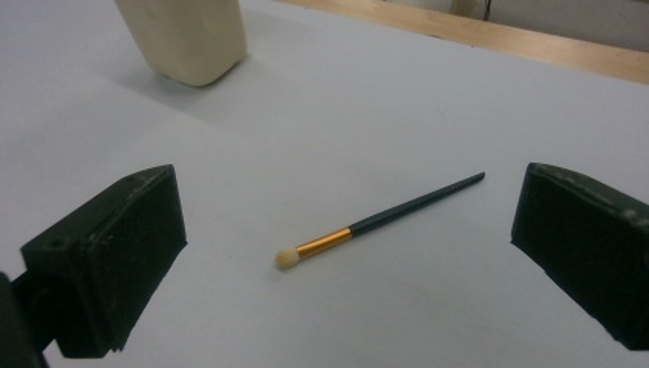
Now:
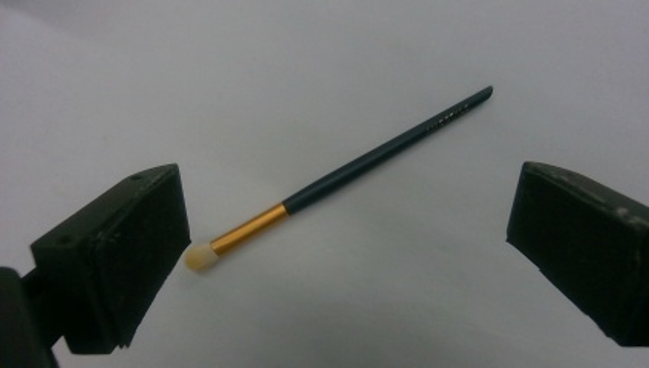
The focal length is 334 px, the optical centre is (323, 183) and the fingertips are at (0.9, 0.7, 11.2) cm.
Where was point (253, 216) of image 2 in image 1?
[327, 234]
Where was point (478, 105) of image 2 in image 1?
[476, 182]
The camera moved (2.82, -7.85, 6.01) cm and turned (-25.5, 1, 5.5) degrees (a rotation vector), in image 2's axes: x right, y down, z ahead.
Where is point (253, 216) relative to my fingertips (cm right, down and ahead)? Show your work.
Match in image 1: (327, 234)
Lens distortion: small
Corrected for the turn = (327, 234) rotated by (25.5, -1, -5.5) degrees = (319, 82)
Shift in y = 82 - 216 = -134 px
Pixels from centre = 82 - 183 = -101 px
Depth = (focal length · move down - pixels from centre · move ahead) / shift = (334 · (-7.85) - (-101) · 6.01) / (-134) = (-2621.9 - (-607.01)) / (-134) = -2014.89 / (-134) = 15.0 cm
Right of the camera = (x - centre x) · depth / focal length = (253 - 323) · 15.0 / 334 = -3.1 cm
Down from the camera = (y - centre y) · depth / focal length = (216 - 183) · 15.0 / 334 = 1.5 cm
From the fingertips = (right, down, depth) - fingertips = (-3.1, 1.5, 15.0) - (0.9, 0.7, 11.2) = (-4.0, 0.8, 3.8) cm
Between the fingers? no
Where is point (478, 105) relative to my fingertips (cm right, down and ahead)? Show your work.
Match in image 1: (476, 182)
Lens distortion: small
Corrected for the turn = (476, 182) rotated by (25.5, -1, -5.5) degrees = (478, 6)
Shift in y = 6 - 105 = -99 px
Pixels from centre = 6 - 183 = -177 px
Depth = (focal length · move down - pixels from centre · move ahead) / shift = (334 · (-7.85) - (-177) · 6.01) / (-99) = (-2621.9 - (-1063.77)) / (-99) = -1558.13 / (-99) = 15.7 cm
Right of the camera = (x - centre x) · depth / focal length = (478 - 323) · 15.7 / 334 = 7.3 cm
Down from the camera = (y - centre y) · depth / focal length = (105 - 183) · 15.7 / 334 = -3.7 cm
From the fingertips = (right, down, depth) - fingertips = (7.3, -3.7, 15.7) - (0.9, 0.7, 11.2) = (6.4, -4.4, 4.5) cm
Between the fingers? no
